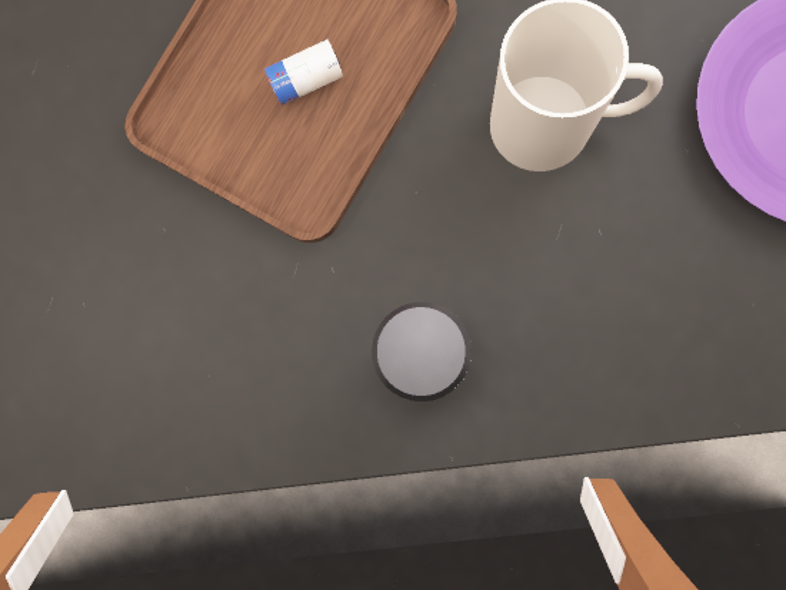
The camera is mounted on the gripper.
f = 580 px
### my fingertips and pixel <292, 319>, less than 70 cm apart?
Yes.

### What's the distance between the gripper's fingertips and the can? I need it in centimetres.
approx 26.4 cm

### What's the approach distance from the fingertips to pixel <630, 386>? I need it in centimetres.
Still 30.7 cm.

